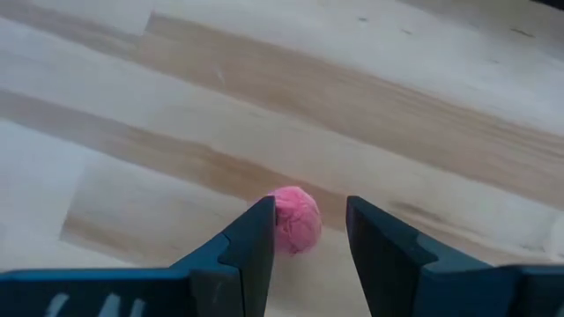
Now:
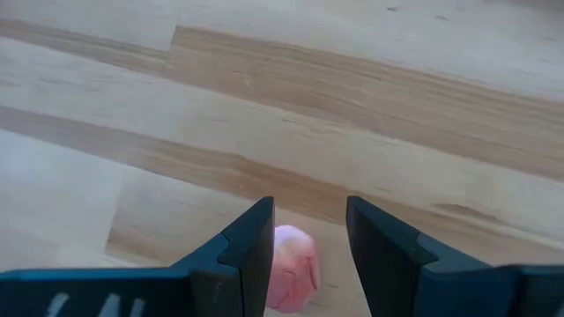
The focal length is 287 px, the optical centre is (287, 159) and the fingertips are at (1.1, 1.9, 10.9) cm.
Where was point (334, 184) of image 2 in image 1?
[296, 179]
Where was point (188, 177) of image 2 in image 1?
[152, 164]
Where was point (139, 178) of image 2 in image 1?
[101, 163]
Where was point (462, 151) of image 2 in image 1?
[415, 156]
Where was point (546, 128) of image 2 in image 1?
[488, 139]
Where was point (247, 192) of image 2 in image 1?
[211, 182]
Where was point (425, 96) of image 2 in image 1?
[386, 102]
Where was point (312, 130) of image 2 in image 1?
[280, 127]
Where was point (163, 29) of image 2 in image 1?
[137, 13]
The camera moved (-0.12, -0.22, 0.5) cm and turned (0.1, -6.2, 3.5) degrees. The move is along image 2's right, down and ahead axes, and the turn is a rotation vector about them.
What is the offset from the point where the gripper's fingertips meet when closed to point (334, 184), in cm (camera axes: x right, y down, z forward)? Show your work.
In image 1: (296, 179)
Lens distortion: small
Without the rotation = (296, 179) rotated by (-0.1, 6.2, -3.5) degrees = (329, 178)
Disparity in y = 178 − 184 = -6 px, too small to triangulate
Depth ≈ 13.0 cm
Right of the camera = (x − centre x) × depth / focal length = (334 − 287) × 13.0 / 287 = 2.1 cm
Down from the camera = (y − centre y) × depth / focal length = (184 − 159) × 13.0 / 287 = 1.1 cm
Offset = (right, down, depth) − fingertips = (2.1, 1.1, 13.0) − (1.1, 1.9, 10.9) = (1.0, -0.8, 2.1) cm
Would the fingertips close on that exact spot? no
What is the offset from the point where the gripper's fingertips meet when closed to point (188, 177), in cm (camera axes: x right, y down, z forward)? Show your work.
In image 1: (152, 164)
Lens distortion: small
Without the rotation = (152, 164) rotated by (-0.1, 6.2, -3.5) degrees = (189, 171)
Disparity in y = 171 − 177 = -6 px, too small to triangulate
Depth ≈ 13.3 cm
Right of the camera = (x − centre x) × depth / focal length = (188 − 287) × 13.3 / 287 = -4.6 cm
Down from the camera = (y − centre y) × depth / focal length = (177 − 159) × 13.3 / 287 = 0.8 cm
Offset = (right, down, depth) − fingertips = (-4.6, 0.8, 13.3) − (1.1, 1.9, 10.9) = (-5.7, -1.1, 2.4) cm
Would the fingertips close on that exact spot? no
